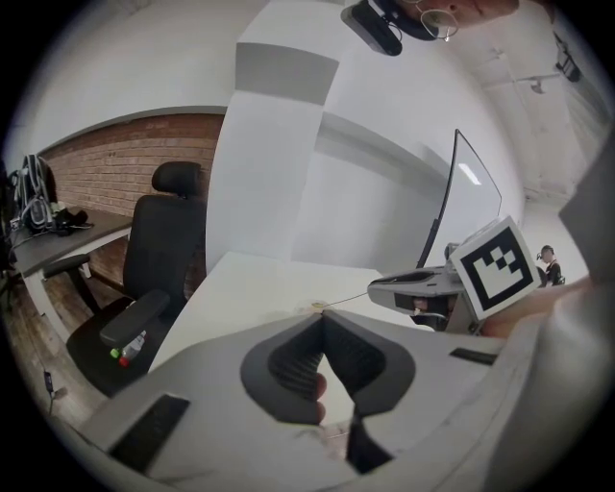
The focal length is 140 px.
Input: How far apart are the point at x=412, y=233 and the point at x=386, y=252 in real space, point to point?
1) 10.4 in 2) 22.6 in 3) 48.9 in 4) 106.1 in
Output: 1
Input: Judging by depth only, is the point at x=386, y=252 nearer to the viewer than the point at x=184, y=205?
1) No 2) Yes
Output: 1
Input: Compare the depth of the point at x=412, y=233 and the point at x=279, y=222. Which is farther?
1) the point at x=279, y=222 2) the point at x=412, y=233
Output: 2
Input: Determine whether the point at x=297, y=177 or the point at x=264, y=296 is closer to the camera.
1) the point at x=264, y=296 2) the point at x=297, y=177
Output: 1
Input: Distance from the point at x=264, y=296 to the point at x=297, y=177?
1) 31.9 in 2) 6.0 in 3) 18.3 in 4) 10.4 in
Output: 3
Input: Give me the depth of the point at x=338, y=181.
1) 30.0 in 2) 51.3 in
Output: 1
